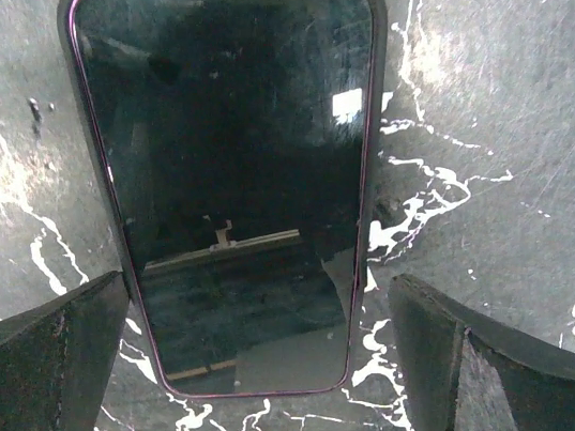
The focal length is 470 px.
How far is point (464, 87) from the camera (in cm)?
12.5
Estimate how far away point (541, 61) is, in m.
0.121
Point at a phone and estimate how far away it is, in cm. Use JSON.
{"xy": [228, 57], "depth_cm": 10.8}
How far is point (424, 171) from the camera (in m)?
0.140
